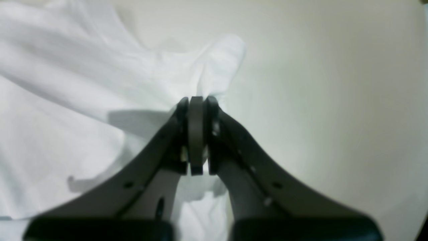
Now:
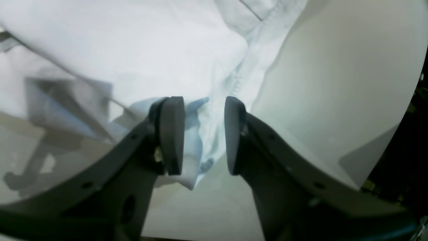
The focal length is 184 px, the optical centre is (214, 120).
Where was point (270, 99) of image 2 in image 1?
out of view
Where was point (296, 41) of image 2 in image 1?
out of view
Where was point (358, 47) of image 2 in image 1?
out of view
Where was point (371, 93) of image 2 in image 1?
out of view
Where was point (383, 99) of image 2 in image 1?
out of view
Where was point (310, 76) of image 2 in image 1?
out of view
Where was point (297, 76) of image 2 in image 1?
out of view
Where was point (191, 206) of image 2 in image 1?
out of view
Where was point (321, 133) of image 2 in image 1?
out of view
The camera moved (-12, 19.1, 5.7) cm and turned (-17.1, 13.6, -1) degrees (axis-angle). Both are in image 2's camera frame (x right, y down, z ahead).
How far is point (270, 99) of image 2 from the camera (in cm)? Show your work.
In image 1: out of view, so can't triangulate
Estimated depth: about 21.0 cm
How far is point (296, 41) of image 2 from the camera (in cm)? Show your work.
In image 1: out of view, so can't triangulate
Estimated depth: about 20.1 cm
